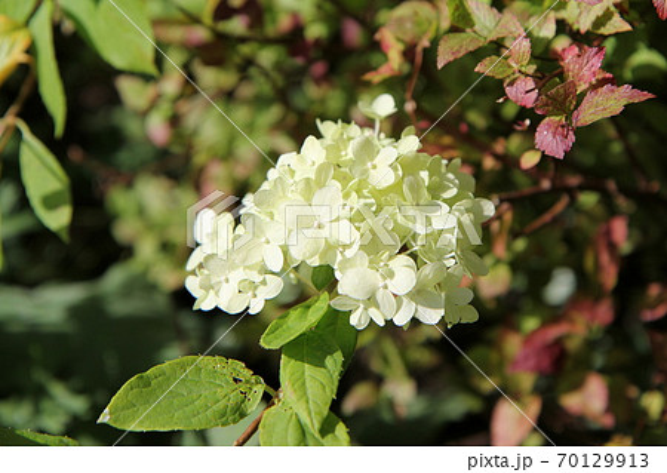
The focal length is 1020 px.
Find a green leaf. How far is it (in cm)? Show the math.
Pixel: (186, 396)
Opposite edges: (104, 409), (263, 383)
Span in the image = √((263 - 104)² + (409 - 383)²) = 161 px
Real span ≈ 8.3 cm
Depth = focal length × real span / span in the image = 1020 × 8.3 / 161 = 52.6 cm
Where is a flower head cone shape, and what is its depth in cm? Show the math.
Pixel: (352, 229)
Opposite edges: (194, 249), (494, 211)
Span in the image = √((494 - 194)² + (249 - 211)²) = 302 px
Real span ≈ 15.3 cm
Depth = focal length × real span / span in the image = 1020 × 15.3 / 302 = 51.7 cm
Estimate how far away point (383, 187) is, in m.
0.520
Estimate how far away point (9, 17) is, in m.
0.670
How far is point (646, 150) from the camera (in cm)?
74.8
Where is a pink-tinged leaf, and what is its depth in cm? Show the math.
Pixel: (606, 103)
Opposite edges: (572, 116), (648, 92)
Span in the image = √((648 - 572)² + (116 - 92)²) = 80 px
Real span ≈ 4.0 cm
Depth = focal length × real span / span in the image = 1020 × 4.0 / 80 = 51.0 cm
